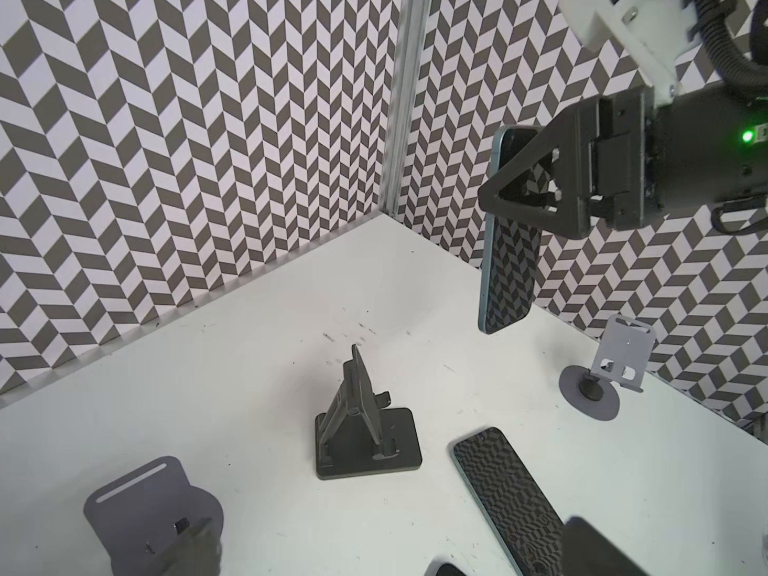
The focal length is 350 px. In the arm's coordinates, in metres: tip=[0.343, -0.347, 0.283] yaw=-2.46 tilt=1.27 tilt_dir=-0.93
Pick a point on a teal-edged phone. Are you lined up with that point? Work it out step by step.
Teal-edged phone: at (509, 273)
Where the gripper would land if lowered vertically: below the picture
Gap right in the picture: about 0.111 m
Gap up in the picture: about 0.200 m
Picture right, in the arm's axes = (cos(yaw), sin(yaw)) = (cos(-2.46), sin(-2.46)) = (-0.777, -0.630)
Picture up, in the arm's axes = (-sin(yaw), cos(yaw)) = (0.630, -0.777)
Move = gap right * picture right + gap up * picture up = 0.111 * (-0.777, -0.630) + 0.200 * (0.630, -0.777) = (0.040, -0.225) m
New position = tip + move = (0.343, -0.347) + (0.040, -0.225) = (0.383, -0.572) m
Length of the move = sqrt(0.040^2 + (-0.225)^2) = 0.229 m
Lined up (within 0.02 m)? 0.229 >= 0.02, so no
